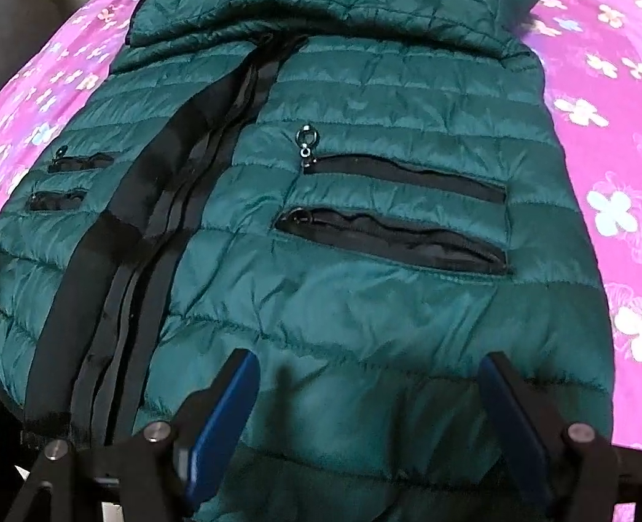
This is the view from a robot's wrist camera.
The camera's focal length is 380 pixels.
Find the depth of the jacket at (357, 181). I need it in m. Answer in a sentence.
The distance between the lens and the jacket at (357, 181) is 0.189 m.
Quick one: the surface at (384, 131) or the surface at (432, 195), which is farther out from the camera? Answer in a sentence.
For the surface at (432, 195) versus the surface at (384, 131), the deeper object is the surface at (384, 131).
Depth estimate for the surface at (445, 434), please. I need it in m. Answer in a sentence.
The z-distance from the camera to the surface at (445, 434) is 0.115 m.
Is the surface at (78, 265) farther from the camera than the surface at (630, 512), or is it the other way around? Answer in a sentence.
Of the surface at (78, 265) and the surface at (630, 512), the one with the larger depth is the surface at (78, 265).
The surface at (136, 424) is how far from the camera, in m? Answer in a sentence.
The camera is separated from the surface at (136, 424) by 0.148 m.
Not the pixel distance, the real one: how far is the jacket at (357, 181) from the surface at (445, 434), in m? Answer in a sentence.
As the crow flies, the jacket at (357, 181) to the surface at (445, 434) is 0.128 m.
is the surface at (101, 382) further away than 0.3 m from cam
Nope
